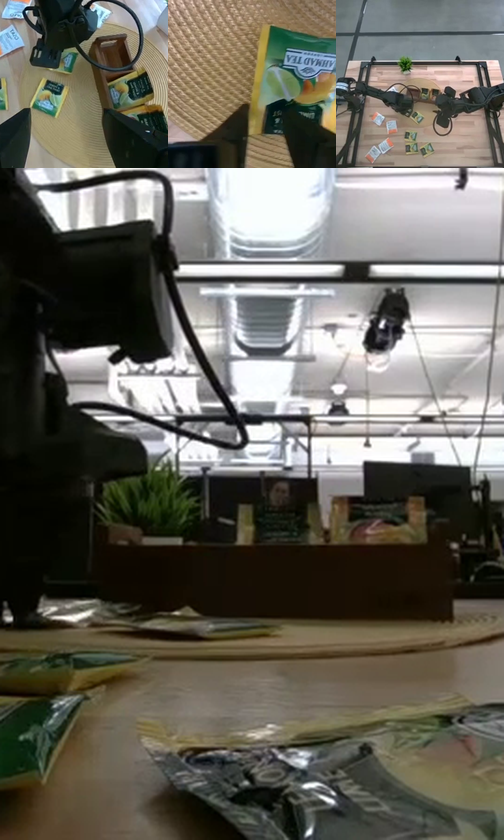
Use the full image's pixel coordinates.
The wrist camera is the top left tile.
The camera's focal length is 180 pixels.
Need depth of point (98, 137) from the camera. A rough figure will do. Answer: Roughly 39 centimeters from the viewpoint.
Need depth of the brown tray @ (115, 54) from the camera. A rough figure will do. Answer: Roughly 43 centimeters from the viewpoint.
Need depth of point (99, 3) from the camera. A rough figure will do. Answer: Roughly 52 centimeters from the viewpoint.
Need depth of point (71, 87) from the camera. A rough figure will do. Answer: Roughly 42 centimeters from the viewpoint.
